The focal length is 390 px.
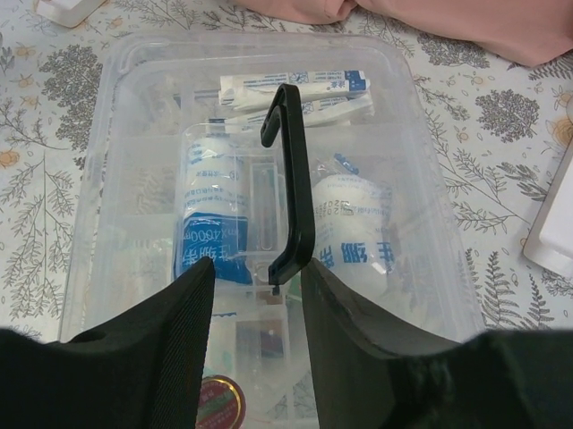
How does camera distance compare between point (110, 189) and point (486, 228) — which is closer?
point (110, 189)

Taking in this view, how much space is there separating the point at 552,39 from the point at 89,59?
0.465 metres

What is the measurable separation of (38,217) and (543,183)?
432 mm

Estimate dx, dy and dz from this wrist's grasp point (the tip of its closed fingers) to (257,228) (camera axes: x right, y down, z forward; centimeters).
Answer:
(-0.2, -1.4, 2.9)

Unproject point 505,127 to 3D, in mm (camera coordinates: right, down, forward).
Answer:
(200, -80, 369)

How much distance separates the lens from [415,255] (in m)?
0.170

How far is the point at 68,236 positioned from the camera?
0.309 metres

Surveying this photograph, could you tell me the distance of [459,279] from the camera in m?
0.166

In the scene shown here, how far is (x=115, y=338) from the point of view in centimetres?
7.2

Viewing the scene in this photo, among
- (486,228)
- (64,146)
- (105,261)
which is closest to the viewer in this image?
(105,261)

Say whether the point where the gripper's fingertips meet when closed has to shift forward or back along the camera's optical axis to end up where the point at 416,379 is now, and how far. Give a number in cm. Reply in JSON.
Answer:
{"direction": "back", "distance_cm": 10.2}

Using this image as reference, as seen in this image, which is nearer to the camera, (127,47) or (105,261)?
(105,261)

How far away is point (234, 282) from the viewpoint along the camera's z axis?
0.160 metres

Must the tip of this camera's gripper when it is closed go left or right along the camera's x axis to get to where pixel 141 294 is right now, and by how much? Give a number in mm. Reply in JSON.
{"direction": "left", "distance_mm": 54}

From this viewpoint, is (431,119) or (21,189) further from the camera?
(431,119)

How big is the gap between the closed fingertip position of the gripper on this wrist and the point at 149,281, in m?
0.056

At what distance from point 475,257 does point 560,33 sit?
0.257m

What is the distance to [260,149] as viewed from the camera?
0.199 metres

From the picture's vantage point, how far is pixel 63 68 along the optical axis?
388 mm

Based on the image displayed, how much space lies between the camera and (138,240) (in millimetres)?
176

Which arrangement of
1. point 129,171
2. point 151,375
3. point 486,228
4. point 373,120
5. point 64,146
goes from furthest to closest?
point 64,146 → point 486,228 → point 373,120 → point 129,171 → point 151,375

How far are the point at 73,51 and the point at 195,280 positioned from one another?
0.399 m

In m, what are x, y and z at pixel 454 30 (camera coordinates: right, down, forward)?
(0.164, -0.181, 0.392)

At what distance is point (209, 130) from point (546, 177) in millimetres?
302

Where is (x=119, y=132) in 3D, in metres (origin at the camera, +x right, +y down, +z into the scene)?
(-0.088, -0.043, 0.198)

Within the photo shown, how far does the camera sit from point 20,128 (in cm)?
35.4

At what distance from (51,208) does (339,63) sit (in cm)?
26.4
